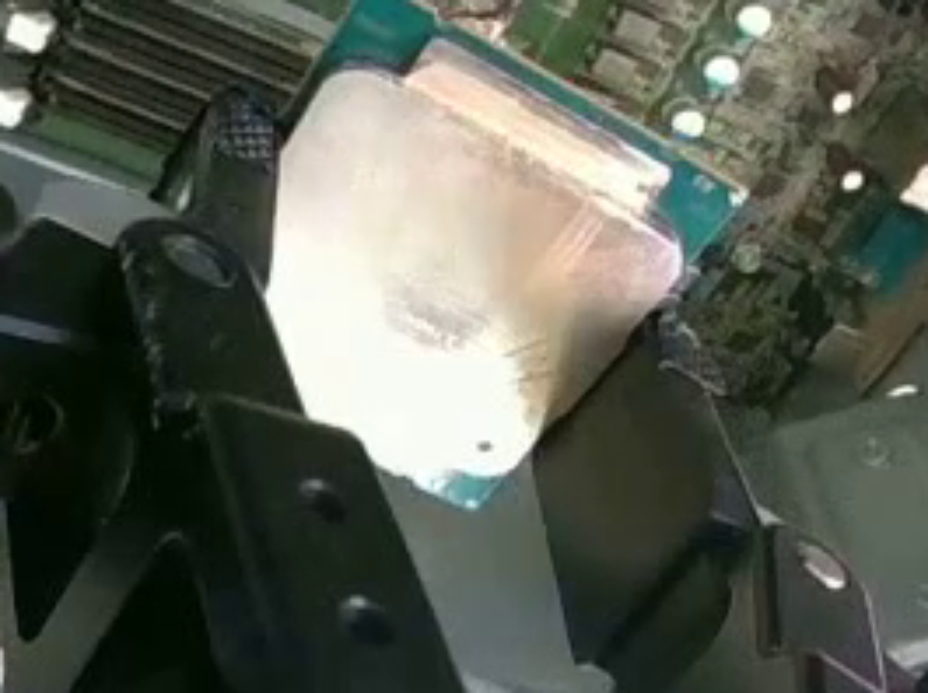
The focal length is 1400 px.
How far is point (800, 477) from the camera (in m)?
0.32
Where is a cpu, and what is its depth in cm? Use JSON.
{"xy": [474, 232], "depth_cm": 14.1}
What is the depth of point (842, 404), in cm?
35.2
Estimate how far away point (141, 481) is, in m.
0.09
